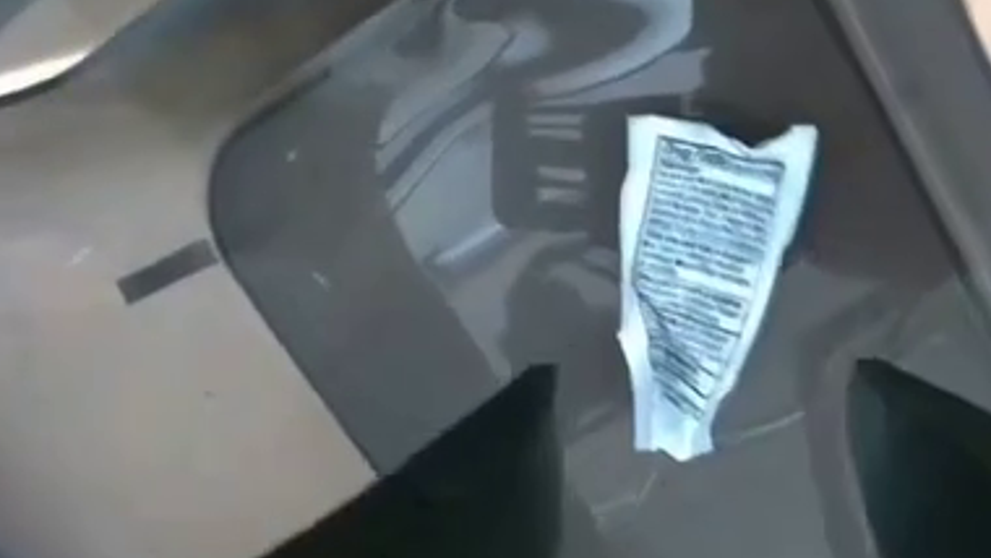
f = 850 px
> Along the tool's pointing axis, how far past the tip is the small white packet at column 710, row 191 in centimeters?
That'd be 3.8 centimetres.
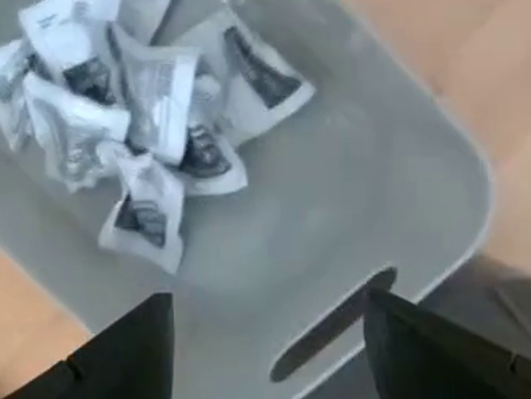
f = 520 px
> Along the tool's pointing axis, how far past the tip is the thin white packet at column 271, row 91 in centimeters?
That'd be 11.7 centimetres.
